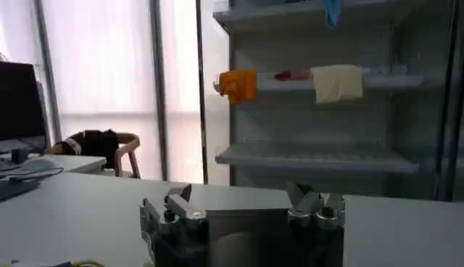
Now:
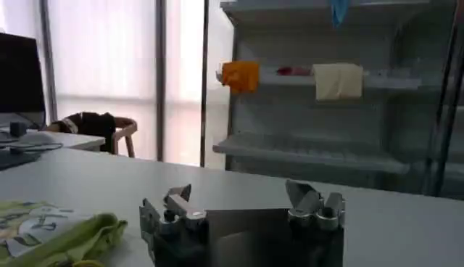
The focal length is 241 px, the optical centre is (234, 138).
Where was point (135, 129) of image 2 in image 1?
[138, 144]
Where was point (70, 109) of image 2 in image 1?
[74, 127]
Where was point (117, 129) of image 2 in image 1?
[120, 145]
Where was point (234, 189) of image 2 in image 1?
[236, 206]
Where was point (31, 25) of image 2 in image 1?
[31, 48]
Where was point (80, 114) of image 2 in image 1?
[83, 133]
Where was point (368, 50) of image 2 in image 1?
[366, 49]
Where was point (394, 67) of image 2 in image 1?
[394, 65]
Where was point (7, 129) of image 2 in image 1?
[8, 156]
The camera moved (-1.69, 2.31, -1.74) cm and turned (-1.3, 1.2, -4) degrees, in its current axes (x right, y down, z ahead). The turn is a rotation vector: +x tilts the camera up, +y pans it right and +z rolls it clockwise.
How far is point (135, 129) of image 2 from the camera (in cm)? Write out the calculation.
In image 1: (138, 144)
Lens distortion: small
Without the rotation = (138, 144) rotated by (1.3, -1.2, 4) degrees = (132, 132)
Shift in x = 132 − 135 = -3 px, too small to triangulate
Depth by eye ≈ 179.5 cm
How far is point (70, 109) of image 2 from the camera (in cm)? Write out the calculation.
In image 1: (74, 127)
Lens distortion: small
Without the rotation = (74, 127) rotated by (1.3, -1.2, 4) degrees = (68, 110)
Shift in x = 68 − 70 = -2 px, too small to triangulate
Depth by eye ≈ 230.7 cm
